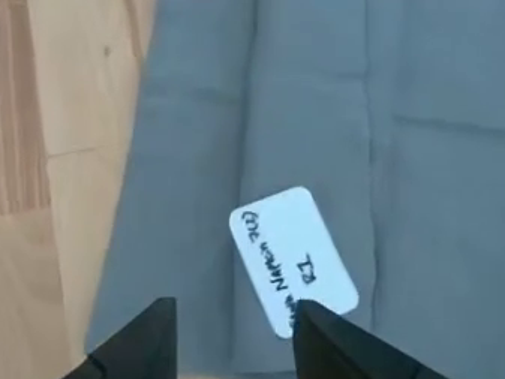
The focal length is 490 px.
Operator: Still short of the white label after the jaws advance 5 centimeters straight ahead?
[a] No [b] Yes
Robot: b
Operator: Is the white label left or right of the gripper, and by how much?
[a] left: 2.9 centimeters [b] right: 2.9 centimeters
Robot: b
